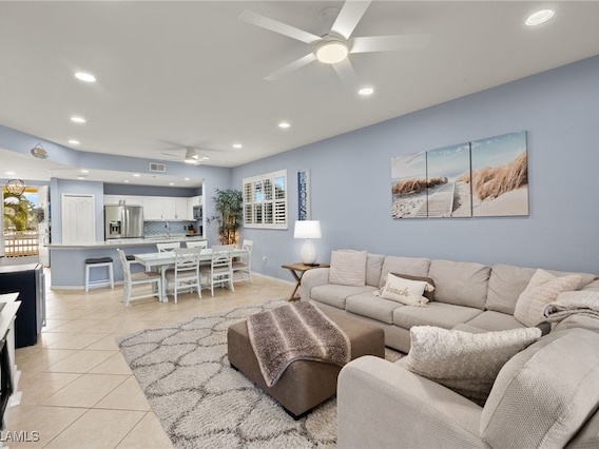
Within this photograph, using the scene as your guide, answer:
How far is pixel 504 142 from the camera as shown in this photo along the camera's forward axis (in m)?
2.95

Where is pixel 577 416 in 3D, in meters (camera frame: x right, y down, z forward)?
(0.74, 0.51, 0.75)

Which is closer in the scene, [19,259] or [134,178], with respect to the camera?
[19,259]

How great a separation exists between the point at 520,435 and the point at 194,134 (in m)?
4.93

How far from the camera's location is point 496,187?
3.01 metres

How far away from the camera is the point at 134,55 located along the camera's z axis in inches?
94.9

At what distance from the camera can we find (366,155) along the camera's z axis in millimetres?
4359

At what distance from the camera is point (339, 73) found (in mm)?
2325

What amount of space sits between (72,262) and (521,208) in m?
7.23

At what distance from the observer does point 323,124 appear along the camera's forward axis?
14.1ft

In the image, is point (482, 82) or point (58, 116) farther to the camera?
point (58, 116)

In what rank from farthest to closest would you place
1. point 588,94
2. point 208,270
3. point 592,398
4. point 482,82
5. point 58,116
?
point 208,270, point 58,116, point 482,82, point 588,94, point 592,398

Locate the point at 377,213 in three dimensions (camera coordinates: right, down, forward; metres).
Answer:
(1.14, -0.16, 4.21)

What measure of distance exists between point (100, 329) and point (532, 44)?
5.27 metres

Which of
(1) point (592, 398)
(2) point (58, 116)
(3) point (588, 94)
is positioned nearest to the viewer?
(1) point (592, 398)

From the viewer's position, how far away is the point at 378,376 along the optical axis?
4.10 ft

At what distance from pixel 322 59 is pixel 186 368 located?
2806 mm

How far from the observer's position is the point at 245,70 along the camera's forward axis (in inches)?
105

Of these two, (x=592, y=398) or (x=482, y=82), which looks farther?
(x=482, y=82)

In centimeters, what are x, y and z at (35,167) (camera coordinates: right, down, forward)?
(-515, -112, 570)

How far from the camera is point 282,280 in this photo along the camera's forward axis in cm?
606

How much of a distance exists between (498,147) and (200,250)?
14.8ft

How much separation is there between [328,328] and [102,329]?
2.97m
